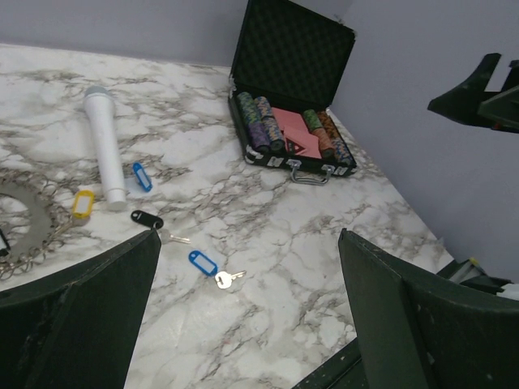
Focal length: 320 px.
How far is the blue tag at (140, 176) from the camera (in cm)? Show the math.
True span ≈ 4.8 cm
Endpoints: (133, 164), (150, 190)
Apparent span = √((150 − 133)² + (190 − 164)²) = 31 px
Depth = focal length × true span ÷ apparent span = 320 × 4.8 ÷ 31 = 49.5 cm
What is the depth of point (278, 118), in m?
0.760
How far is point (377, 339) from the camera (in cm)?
10.2
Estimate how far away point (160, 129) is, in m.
0.601
